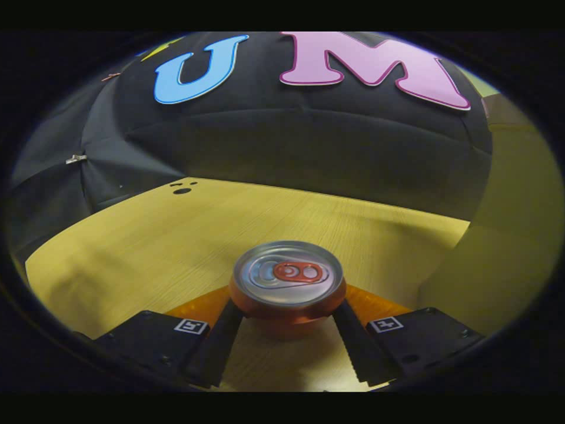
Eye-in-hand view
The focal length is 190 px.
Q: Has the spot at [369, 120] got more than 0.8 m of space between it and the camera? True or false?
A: false
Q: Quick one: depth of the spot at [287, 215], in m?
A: 0.382 m
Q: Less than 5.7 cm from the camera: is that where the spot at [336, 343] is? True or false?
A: false
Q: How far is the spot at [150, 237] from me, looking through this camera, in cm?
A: 28.8 cm
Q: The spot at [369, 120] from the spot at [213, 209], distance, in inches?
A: 16.3 in
